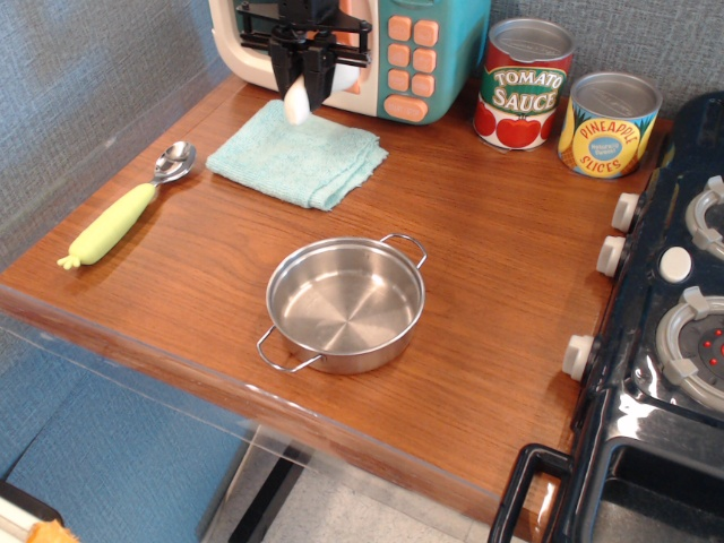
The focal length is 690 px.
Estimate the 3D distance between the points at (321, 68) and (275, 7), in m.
0.059
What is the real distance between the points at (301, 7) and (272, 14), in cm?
3.1
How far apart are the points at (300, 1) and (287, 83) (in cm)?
6.4
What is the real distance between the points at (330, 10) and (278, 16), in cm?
4.0
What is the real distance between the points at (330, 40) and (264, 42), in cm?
5.3
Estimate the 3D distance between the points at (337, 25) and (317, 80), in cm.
4.2
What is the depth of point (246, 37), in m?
0.511
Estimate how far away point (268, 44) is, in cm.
49.7
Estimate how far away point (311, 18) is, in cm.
47.5
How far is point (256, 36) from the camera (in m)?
0.507
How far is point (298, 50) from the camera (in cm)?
50.2
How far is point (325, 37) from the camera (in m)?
0.489
